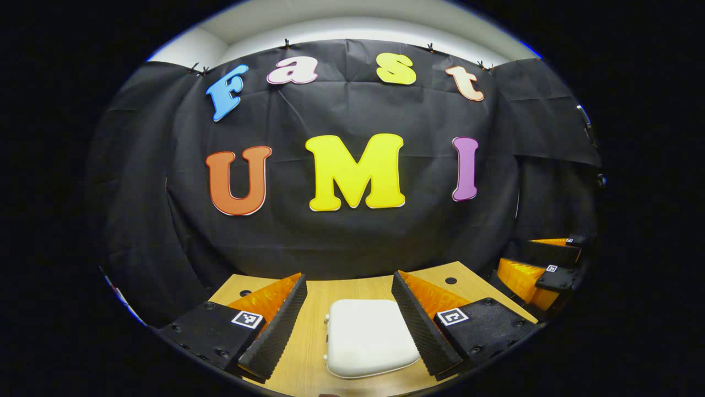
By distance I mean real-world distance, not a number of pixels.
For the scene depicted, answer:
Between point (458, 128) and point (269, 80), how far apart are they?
79.9 cm

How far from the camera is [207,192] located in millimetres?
534

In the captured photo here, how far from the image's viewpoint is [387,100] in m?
0.53

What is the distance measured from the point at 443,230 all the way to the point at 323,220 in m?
0.46

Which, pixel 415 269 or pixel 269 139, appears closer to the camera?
pixel 269 139

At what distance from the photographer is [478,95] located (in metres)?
0.52

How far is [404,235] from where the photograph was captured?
60.8cm

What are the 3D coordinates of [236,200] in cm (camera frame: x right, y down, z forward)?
(-43.5, 0.1, 55.5)

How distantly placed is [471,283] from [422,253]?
0.849ft

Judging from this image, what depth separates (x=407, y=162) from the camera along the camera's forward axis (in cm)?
56.9

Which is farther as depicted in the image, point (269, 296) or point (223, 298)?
point (223, 298)

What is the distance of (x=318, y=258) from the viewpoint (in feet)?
1.99

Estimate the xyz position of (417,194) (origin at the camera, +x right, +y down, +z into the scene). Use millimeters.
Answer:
(231, -25, 586)

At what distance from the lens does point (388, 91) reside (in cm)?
52.7

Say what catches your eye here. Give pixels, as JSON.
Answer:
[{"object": "wooden table", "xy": [310, 353]}, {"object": "small white suitcase", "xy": [366, 337]}]

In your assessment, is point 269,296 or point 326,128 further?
point 326,128

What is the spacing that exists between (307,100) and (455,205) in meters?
0.72

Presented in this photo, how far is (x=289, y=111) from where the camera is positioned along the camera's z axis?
20.60 inches
